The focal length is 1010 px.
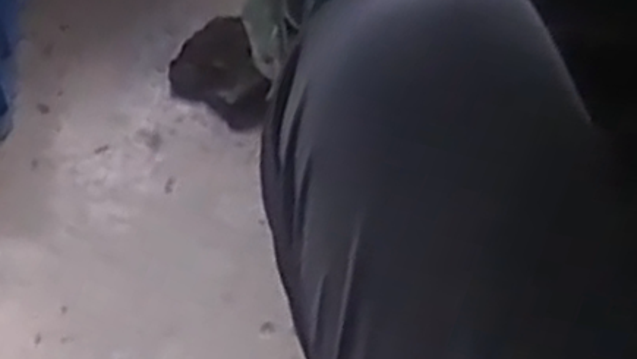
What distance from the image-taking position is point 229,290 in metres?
0.946

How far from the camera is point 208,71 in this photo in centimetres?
103.1

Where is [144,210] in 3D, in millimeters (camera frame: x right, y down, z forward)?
(-170, 30, 977)

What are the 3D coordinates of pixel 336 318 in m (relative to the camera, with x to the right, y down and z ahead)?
(0.009, 0.073, 0.533)

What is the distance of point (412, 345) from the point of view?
52.7 cm

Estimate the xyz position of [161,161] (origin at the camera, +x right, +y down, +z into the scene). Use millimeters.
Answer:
(-156, -17, 997)

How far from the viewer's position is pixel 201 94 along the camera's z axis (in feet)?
3.392

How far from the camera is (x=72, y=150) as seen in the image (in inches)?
39.47

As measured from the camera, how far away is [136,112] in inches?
40.35

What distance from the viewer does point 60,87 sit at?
104.2 cm

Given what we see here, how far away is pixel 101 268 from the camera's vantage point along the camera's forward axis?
3.098 feet

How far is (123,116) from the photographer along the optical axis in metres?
1.023
